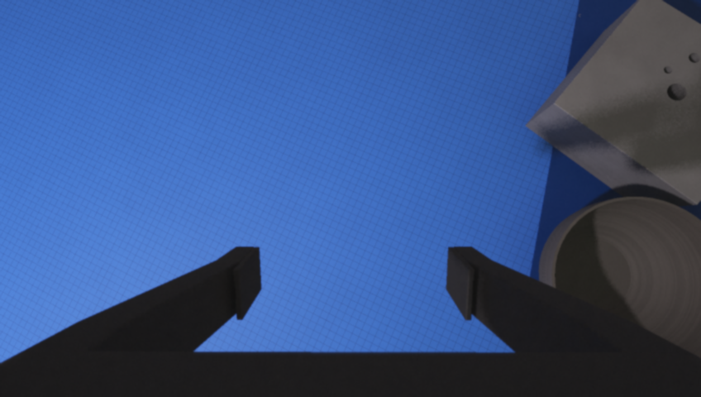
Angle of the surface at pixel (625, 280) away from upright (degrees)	90
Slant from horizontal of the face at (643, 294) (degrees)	38
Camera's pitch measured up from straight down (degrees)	9
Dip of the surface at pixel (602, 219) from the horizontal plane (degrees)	49
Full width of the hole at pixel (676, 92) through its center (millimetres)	17
